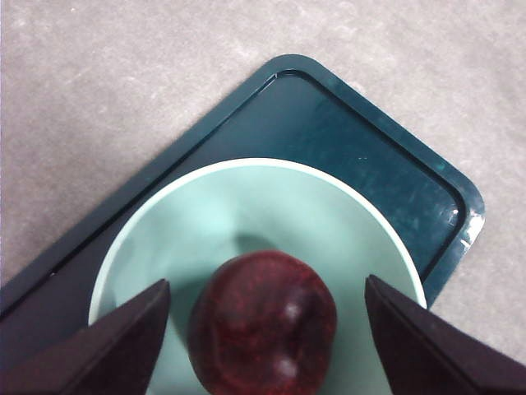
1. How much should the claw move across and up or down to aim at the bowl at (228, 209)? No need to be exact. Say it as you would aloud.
two centimetres to the left and zero centimetres up
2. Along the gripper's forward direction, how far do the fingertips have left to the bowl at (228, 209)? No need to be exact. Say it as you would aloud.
six centimetres
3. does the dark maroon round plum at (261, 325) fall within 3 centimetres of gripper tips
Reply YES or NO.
YES
